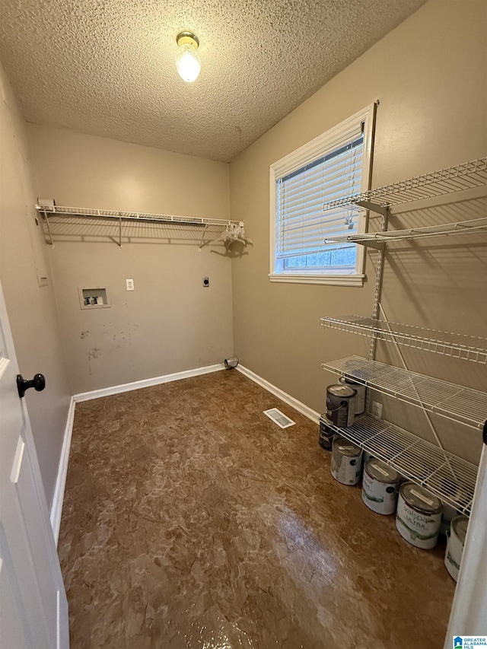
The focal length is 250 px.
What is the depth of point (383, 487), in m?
1.38
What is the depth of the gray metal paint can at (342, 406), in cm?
159.9
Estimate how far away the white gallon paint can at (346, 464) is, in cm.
157.3
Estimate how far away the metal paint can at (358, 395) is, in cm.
168.4
